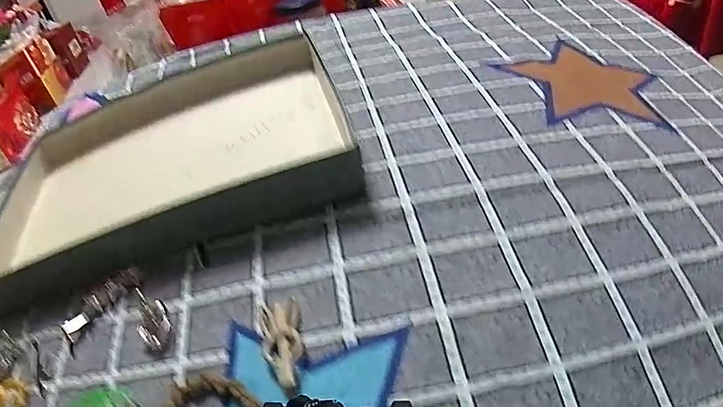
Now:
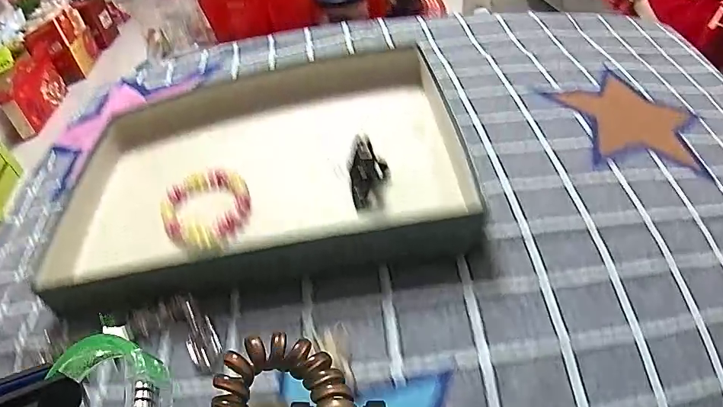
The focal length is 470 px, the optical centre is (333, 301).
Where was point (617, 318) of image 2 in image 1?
[583, 266]
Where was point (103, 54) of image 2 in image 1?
[74, 82]
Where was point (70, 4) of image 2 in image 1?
[39, 34]
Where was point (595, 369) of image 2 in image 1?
[563, 318]
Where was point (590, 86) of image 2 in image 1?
[542, 55]
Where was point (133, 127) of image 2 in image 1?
[92, 133]
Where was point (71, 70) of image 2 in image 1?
[44, 100]
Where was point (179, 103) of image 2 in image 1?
[135, 106]
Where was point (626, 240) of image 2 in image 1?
[587, 191]
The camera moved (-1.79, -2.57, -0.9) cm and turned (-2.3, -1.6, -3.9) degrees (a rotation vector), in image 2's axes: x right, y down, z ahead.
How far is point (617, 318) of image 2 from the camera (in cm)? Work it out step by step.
Same point in image 1: (583, 266)
Lens distortion: too large to triangulate
Depth by eye ≈ 21.3 cm
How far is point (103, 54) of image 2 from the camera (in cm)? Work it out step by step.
Same point in image 1: (74, 82)
Lens distortion: too large to triangulate
Depth by eye ≈ 232.5 cm
